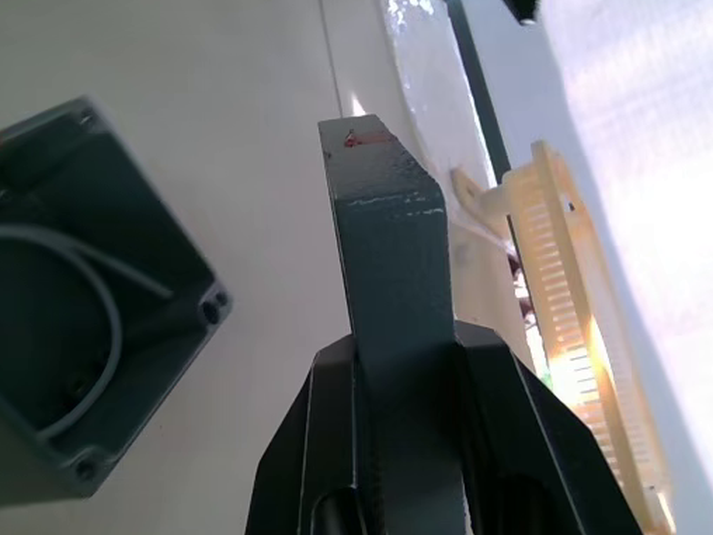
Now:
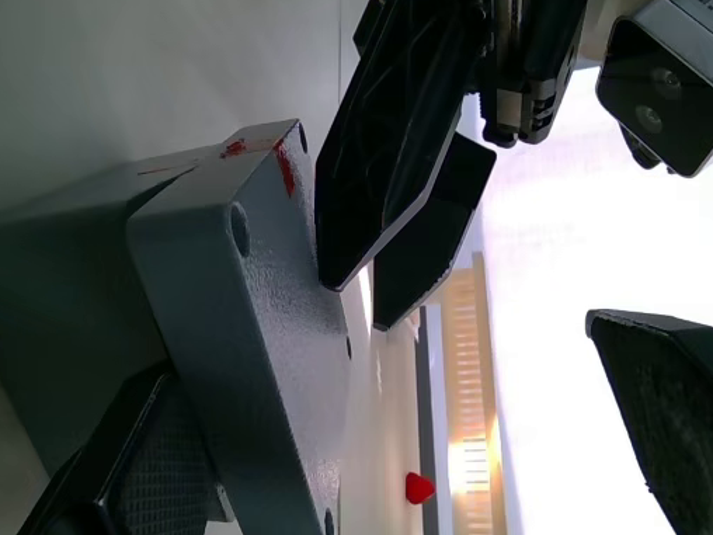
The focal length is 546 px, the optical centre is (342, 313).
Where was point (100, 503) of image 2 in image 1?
on the gripper
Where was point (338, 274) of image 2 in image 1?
moved
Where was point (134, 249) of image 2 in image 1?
on the gripper
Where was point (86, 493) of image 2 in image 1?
on the gripper
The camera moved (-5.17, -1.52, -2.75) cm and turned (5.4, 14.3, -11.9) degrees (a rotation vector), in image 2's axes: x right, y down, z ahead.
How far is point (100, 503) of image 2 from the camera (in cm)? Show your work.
Match in image 1: it moves with the camera, so can't triangulate
Estimated depth ≈ 6.0 cm
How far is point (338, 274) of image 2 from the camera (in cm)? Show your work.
Match in image 1: it moved, so can't triangulate
Estimated depth ≈ 12.0 cm
